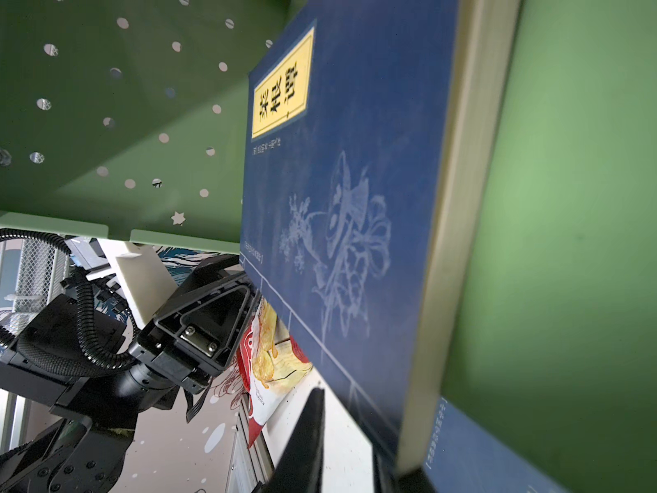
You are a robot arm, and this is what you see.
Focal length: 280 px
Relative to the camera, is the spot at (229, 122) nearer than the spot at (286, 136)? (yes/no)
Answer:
No
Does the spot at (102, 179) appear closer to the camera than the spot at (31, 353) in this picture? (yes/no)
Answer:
Yes
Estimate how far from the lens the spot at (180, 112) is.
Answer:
Approximately 21 centimetres
